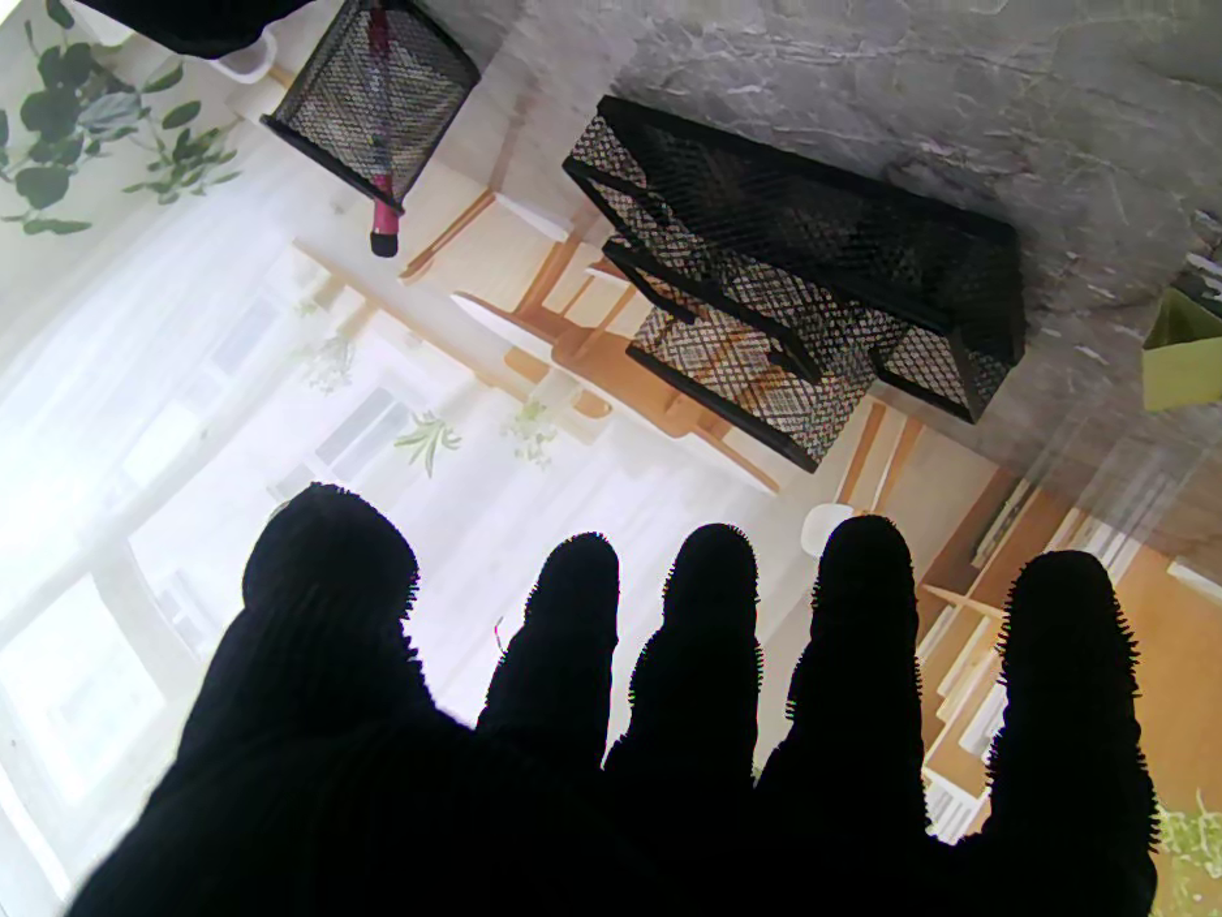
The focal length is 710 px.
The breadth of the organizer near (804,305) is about 4.6 inches.
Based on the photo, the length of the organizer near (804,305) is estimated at 7.3 inches.
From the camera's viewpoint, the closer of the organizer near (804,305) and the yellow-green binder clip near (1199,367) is the yellow-green binder clip.
